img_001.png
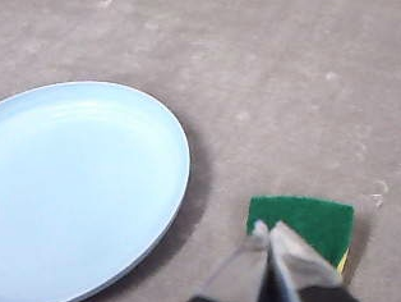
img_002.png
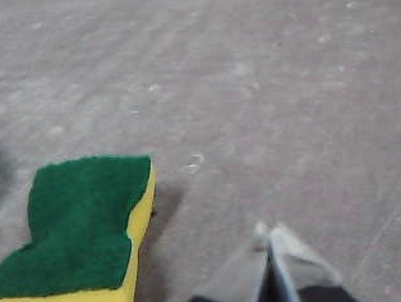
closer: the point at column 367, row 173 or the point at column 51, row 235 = The point at column 51, row 235.
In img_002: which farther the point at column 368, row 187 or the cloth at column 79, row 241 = The point at column 368, row 187.
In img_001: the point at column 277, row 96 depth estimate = 19 in.
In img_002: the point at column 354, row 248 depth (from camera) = 12 in.
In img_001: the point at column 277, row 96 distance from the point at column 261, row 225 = 14 in.
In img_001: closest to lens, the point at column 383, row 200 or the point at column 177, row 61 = The point at column 383, row 200.
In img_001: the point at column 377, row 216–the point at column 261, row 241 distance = 11 in.
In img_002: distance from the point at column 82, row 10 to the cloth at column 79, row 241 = 18 in.
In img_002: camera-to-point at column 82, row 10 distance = 27 in.
